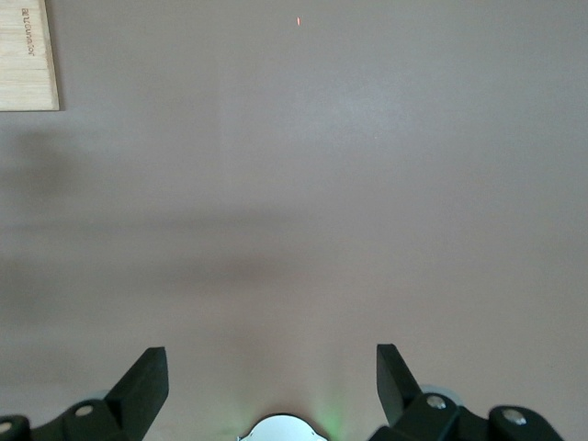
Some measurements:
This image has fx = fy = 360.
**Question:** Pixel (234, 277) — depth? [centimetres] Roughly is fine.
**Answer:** about 66 cm

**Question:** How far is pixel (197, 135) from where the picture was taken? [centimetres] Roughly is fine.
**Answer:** about 61 cm

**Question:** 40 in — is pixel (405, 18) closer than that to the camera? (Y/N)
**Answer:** Y

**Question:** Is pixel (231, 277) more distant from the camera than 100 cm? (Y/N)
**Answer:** N

